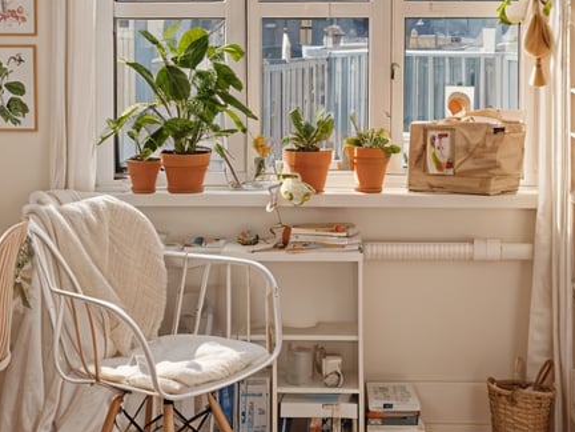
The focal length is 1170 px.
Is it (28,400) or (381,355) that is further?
(381,355)

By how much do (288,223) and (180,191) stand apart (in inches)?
16.0

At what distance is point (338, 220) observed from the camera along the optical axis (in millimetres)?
4153

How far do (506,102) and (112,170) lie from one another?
4.70 ft

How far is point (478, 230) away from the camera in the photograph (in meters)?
4.15

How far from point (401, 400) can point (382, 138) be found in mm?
891

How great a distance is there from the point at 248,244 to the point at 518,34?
1206 mm

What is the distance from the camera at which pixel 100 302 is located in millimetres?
3129

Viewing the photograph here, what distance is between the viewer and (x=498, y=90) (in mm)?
4217

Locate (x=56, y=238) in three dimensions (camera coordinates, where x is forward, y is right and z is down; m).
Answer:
(3.39, -0.67, 0.06)

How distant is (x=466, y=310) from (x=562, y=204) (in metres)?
0.51

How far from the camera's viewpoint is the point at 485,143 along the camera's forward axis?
13.1ft

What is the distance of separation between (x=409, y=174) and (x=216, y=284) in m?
0.77

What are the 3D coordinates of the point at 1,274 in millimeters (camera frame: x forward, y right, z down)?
(2804, -686, 139)

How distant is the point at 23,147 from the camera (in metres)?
4.06

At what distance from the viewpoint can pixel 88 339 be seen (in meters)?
3.47

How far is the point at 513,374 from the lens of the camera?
4.21m

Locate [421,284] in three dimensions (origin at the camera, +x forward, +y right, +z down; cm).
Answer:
(417, 47, 24)

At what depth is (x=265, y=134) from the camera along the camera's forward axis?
13.8ft
